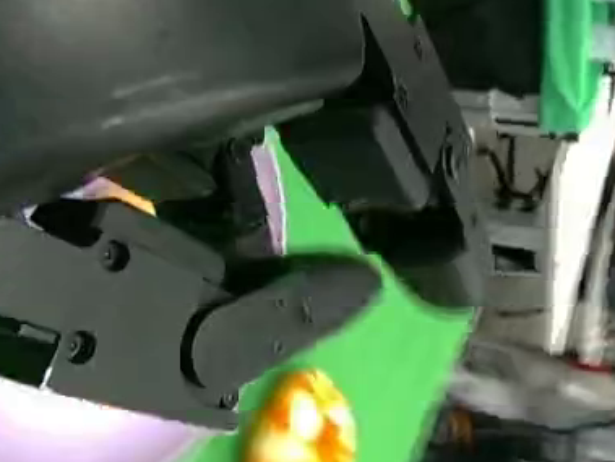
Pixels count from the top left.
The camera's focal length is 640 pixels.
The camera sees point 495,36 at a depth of 35in.
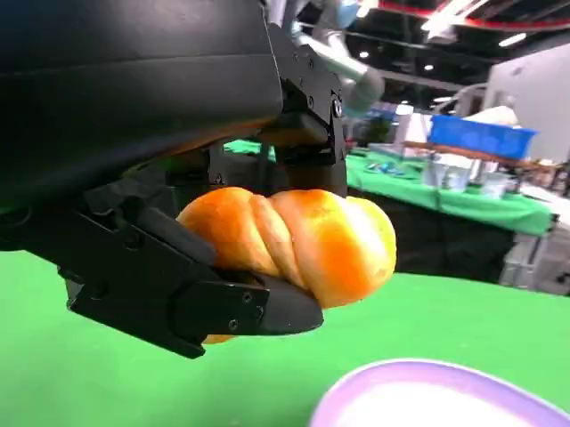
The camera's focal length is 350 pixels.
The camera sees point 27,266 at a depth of 14in.
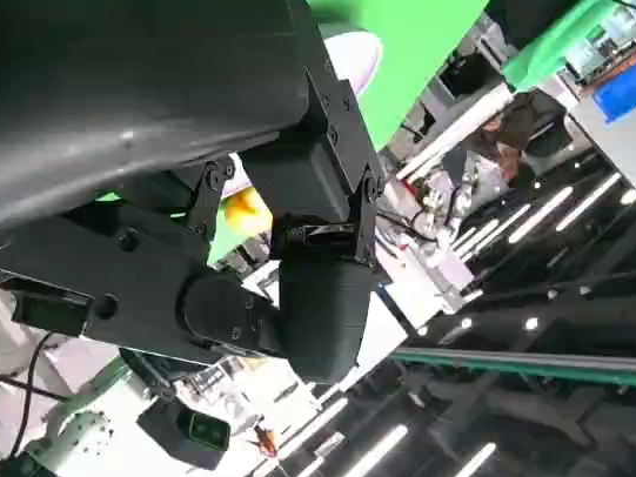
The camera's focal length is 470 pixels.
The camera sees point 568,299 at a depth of 161in.
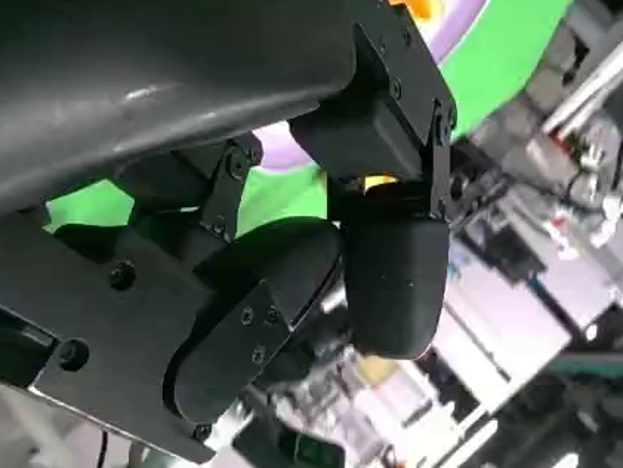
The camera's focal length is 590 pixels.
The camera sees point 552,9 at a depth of 26in.
